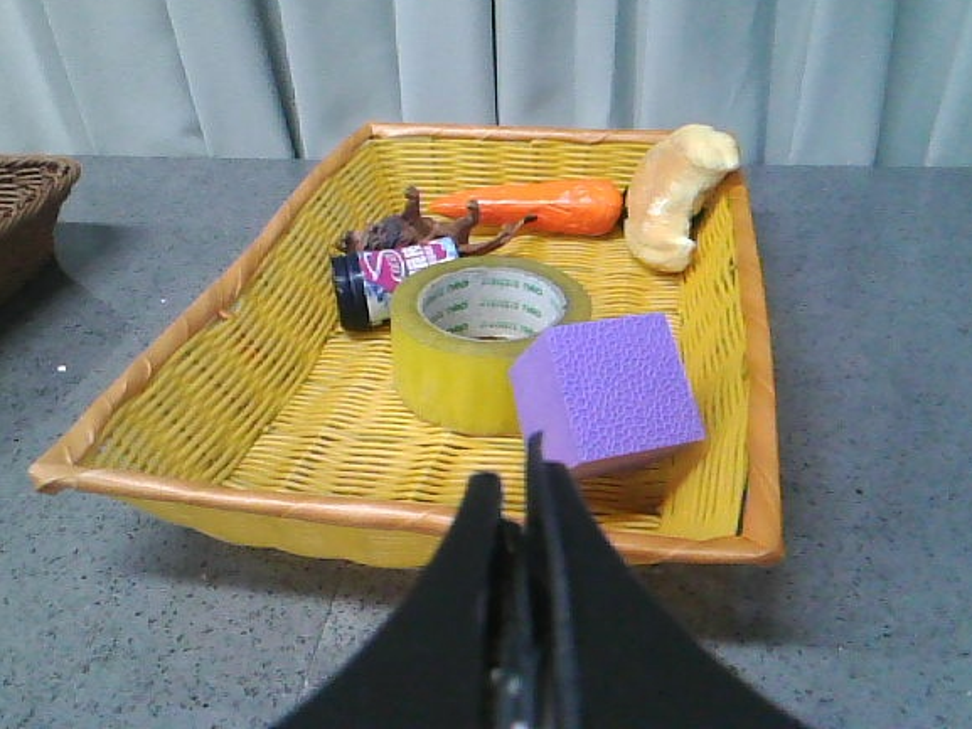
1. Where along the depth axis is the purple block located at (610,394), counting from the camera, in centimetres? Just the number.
35.4
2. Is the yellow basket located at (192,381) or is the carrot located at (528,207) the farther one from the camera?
carrot
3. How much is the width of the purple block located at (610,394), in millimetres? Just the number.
82
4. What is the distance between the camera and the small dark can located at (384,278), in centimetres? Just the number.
50.0
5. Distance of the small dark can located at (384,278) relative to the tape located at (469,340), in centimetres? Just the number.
10.3
